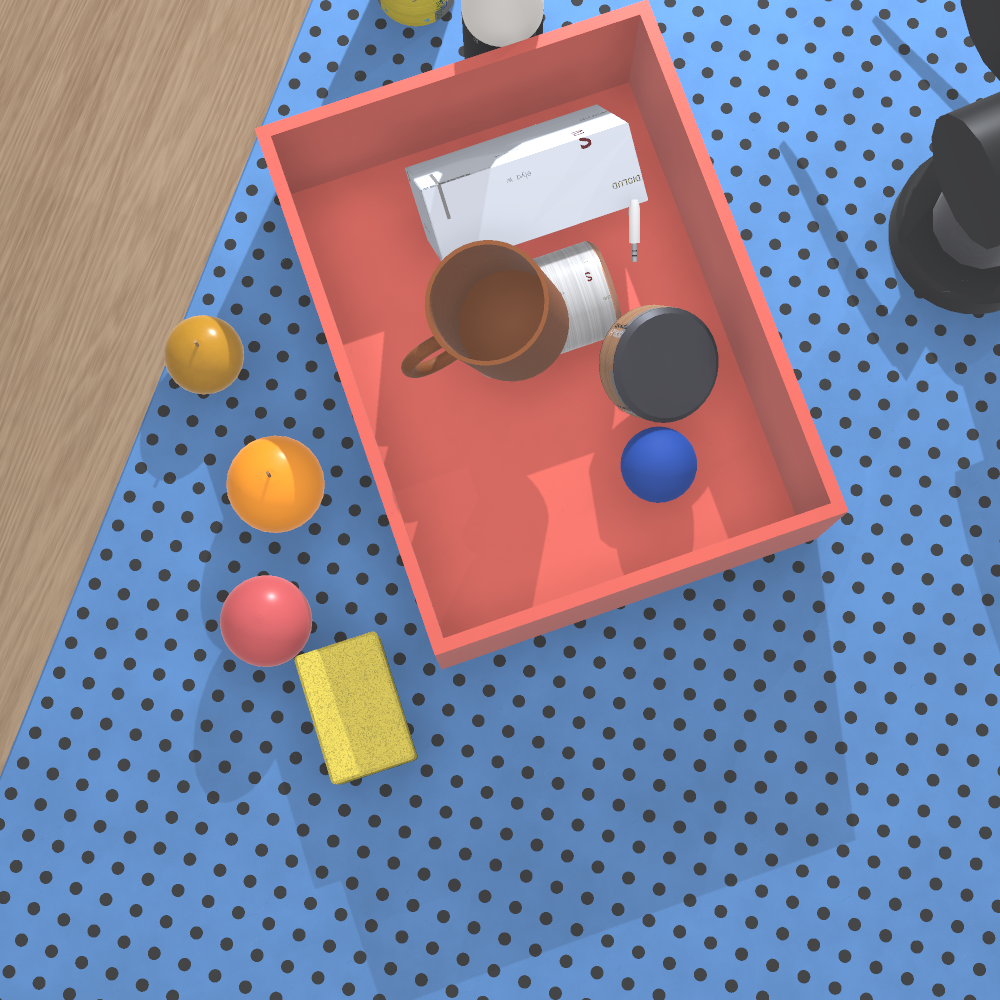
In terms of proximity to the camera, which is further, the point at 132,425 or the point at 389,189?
the point at 132,425

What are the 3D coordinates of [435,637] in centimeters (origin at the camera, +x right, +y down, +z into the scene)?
(-4.4, 9.3, 114.3)

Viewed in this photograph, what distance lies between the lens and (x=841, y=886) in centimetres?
122.9

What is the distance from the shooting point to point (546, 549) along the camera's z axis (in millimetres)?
1271

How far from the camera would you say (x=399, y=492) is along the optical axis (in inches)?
50.38

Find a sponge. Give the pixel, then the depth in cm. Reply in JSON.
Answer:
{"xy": [355, 708], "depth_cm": 121.4}

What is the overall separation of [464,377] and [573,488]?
0.120m

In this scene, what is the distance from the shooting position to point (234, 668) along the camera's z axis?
4.132 ft

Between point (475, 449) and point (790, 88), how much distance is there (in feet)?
1.264

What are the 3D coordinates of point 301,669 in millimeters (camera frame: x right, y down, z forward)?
(-144, 123, 1219)

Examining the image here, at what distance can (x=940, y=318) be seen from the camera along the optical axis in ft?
4.282

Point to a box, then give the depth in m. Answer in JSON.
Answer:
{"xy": [528, 181], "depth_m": 1.214}

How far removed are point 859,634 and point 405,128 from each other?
1.679 ft

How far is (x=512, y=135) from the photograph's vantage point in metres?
1.286

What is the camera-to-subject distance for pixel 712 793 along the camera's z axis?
1.242m

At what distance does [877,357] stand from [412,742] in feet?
1.514

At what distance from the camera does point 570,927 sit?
1.225 m
